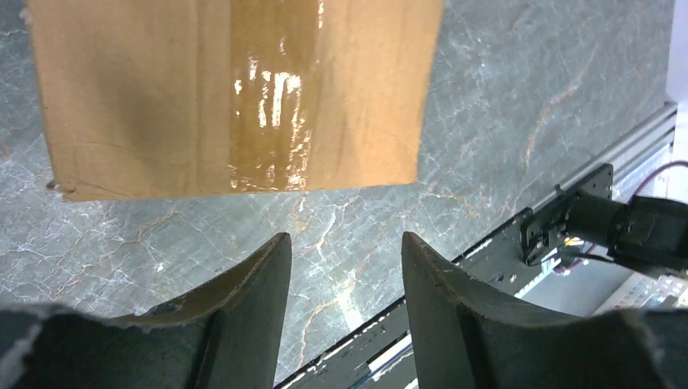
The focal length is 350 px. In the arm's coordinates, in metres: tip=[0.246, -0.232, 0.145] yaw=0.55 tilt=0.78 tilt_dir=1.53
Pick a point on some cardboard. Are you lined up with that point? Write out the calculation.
Cardboard: at (213, 97)
Where the gripper would land if it went straight down: (259, 179)
Offset right in the image ≈ -0.040 m
Offset up in the image ≈ 0.059 m
Image right, in the arm's axes = (cos(yaw), sin(yaw)) = (cos(0.55), sin(0.55)) = (0.853, 0.523)
Image up, in the arm's axes = (-sin(yaw), cos(yaw)) = (-0.523, 0.853)
Move = offset right · image right + offset up · image up = -0.040 · (0.853, 0.523) + 0.059 · (-0.523, 0.853) = (-0.065, 0.029) m
New position = tip + move = (0.246, -0.232) + (-0.065, 0.029) = (0.181, -0.203) m
Distance to move = √((-0.065)² + 0.029²) = 0.071 m
Lined up (within 0.02 m)? 0.071 ≥ 0.02, so no
